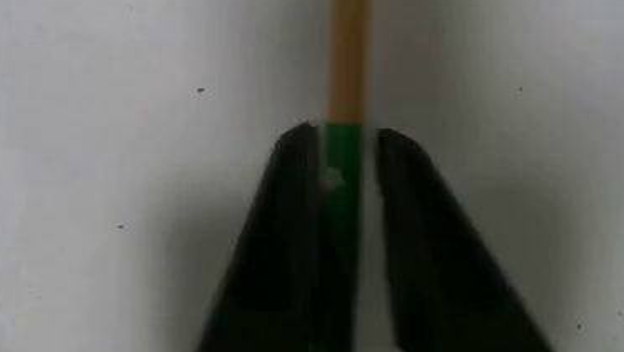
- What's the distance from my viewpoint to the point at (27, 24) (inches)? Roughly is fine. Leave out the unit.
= 5
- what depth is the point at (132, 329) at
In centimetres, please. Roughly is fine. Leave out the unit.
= 14
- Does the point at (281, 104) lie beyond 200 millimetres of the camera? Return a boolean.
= False
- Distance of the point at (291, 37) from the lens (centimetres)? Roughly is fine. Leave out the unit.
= 12
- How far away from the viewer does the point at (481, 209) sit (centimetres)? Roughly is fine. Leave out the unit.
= 14
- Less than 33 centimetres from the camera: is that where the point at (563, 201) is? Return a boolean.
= True
